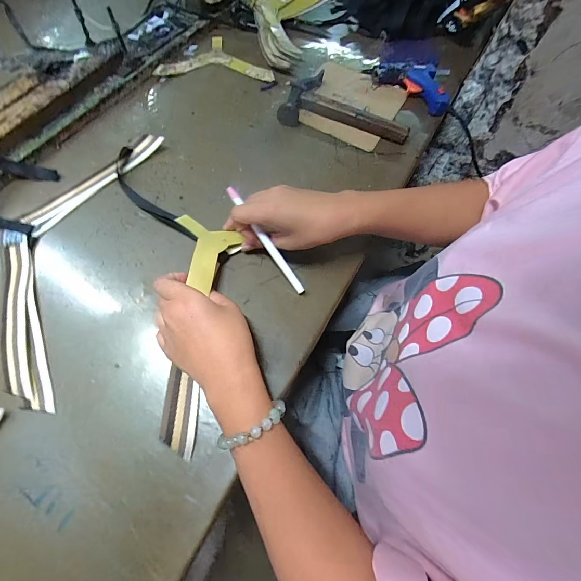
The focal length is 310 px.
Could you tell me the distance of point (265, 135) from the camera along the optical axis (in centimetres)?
45.5

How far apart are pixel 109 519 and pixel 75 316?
19.2 centimetres

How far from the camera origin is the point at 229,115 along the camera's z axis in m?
0.458

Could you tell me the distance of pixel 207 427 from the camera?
293 millimetres

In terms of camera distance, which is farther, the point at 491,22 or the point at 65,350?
the point at 491,22

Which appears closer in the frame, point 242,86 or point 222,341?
point 222,341

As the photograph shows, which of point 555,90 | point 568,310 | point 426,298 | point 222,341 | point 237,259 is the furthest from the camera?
point 555,90

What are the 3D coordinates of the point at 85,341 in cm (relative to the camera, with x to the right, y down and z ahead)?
(-21.8, 5.3, 31.1)

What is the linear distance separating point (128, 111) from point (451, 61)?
1.933ft

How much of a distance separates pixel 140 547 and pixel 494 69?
2.316 feet

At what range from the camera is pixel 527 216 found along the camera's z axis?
24.6 cm

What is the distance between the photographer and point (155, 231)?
36.9 cm

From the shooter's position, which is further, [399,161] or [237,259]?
[399,161]

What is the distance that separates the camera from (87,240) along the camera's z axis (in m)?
0.355

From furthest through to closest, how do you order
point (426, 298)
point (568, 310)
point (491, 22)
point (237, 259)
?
point (491, 22) > point (237, 259) > point (426, 298) > point (568, 310)

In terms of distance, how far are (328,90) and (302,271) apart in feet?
1.119

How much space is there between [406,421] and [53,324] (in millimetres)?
347

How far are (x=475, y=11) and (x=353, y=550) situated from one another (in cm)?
79.5

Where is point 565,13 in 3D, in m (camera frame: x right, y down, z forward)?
(0.307, -0.314, 0.353)

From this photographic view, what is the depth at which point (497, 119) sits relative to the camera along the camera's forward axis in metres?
0.470

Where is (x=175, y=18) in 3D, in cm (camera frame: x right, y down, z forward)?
(-21.8, -51.1, 52.2)

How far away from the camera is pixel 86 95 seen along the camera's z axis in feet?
1.374

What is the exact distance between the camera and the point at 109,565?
0.826 ft
